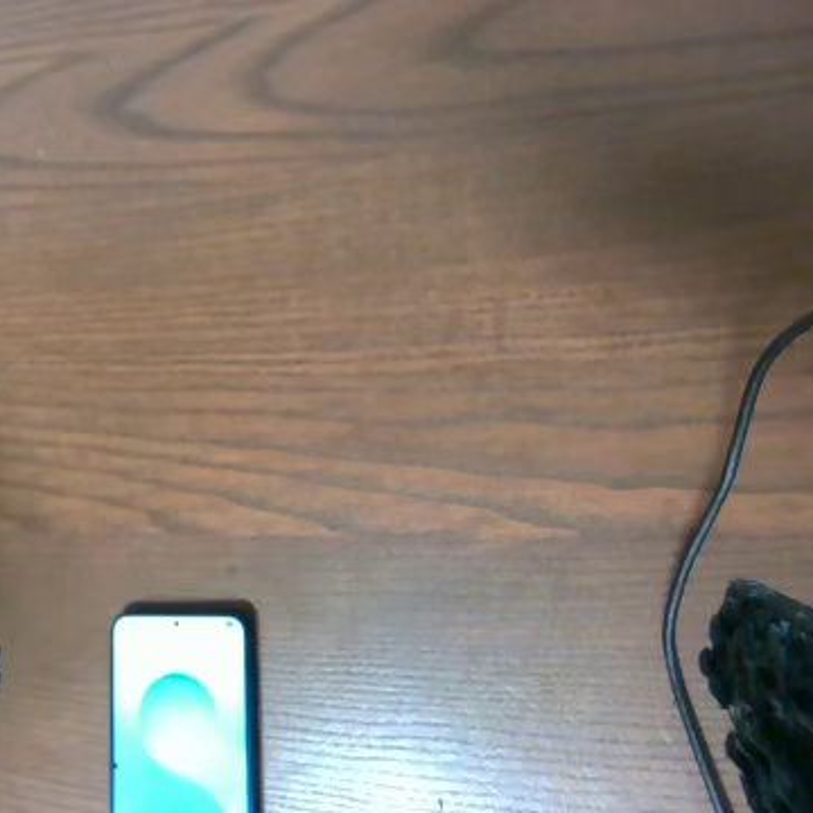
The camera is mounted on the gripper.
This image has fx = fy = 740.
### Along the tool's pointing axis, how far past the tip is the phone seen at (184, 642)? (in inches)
About 8.0 in.

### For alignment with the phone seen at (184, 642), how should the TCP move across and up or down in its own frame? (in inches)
The alignment correction needed for the phone seen at (184, 642) in the gripper frame is 2.6 in left and 7.2 in down.

